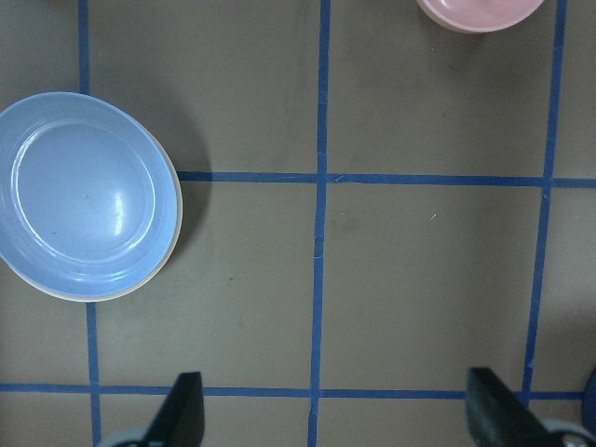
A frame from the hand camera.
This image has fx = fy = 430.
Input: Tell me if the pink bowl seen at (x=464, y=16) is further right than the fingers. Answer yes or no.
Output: yes
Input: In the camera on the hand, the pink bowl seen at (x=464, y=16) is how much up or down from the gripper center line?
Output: 234mm up
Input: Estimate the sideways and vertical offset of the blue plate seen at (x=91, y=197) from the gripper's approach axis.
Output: 232mm left, 55mm up
